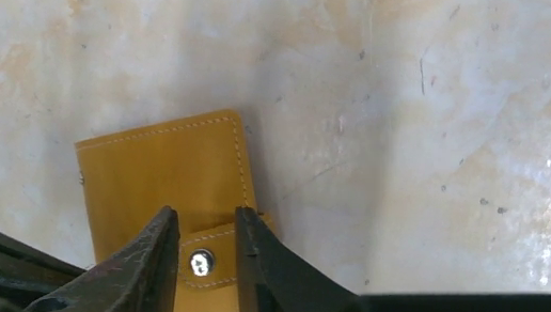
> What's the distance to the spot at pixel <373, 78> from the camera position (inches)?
6.7 inches
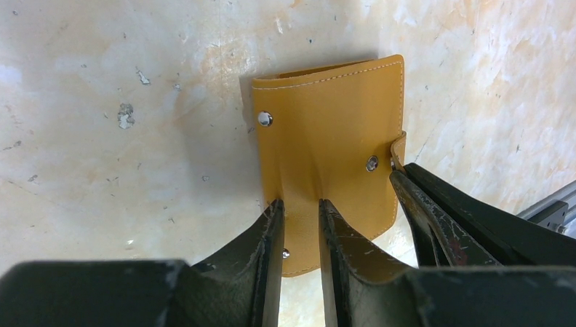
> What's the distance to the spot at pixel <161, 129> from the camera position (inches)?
4.8 inches
